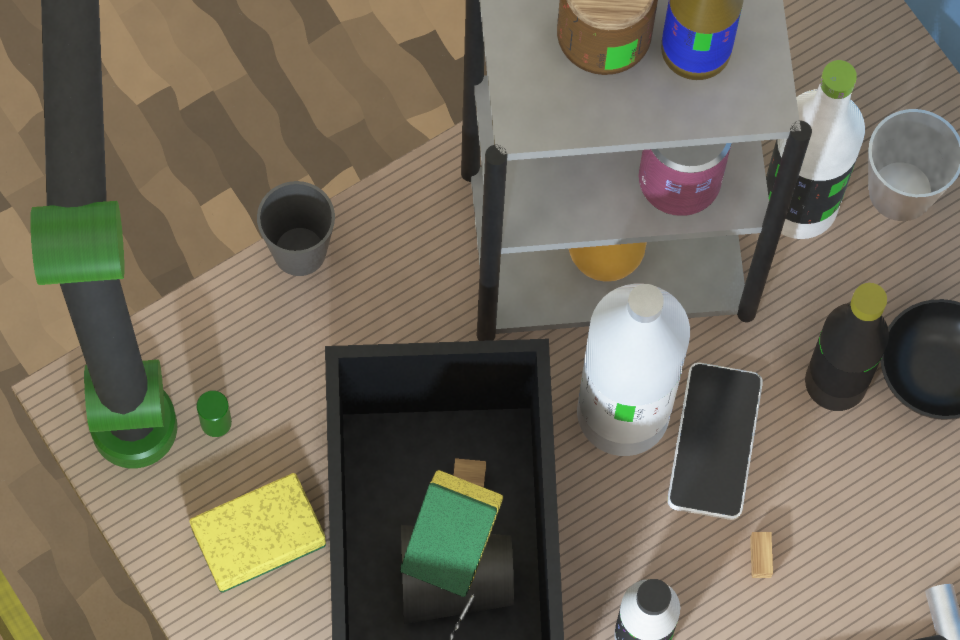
Measured point to point, the cup @ (296, 226) and the sponge @ (451, 533) are 40 cm apart.
In this image, the depth of the cup @ (296, 226) is roughly 291 cm.
From the viewpoint of this photo, the spot at pixel (848, 182) is 294 cm away.
Looking through the camera, the block @ (761, 555) is about 279 cm away.
Along the camera's viewing axis, the sponge @ (451, 533) is 266 cm out.
A string stretched from the spot at pixel (723, 246) to the block @ (761, 555) would measure 31 cm.
Of the spot at pixel (154, 277) and the spot at pixel (905, 143), the one farther from the camera is the spot at pixel (154, 277).
